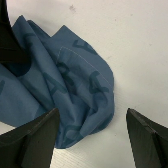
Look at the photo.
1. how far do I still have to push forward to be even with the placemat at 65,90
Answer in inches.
About 3.9 inches
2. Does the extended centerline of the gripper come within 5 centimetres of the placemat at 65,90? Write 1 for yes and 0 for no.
0
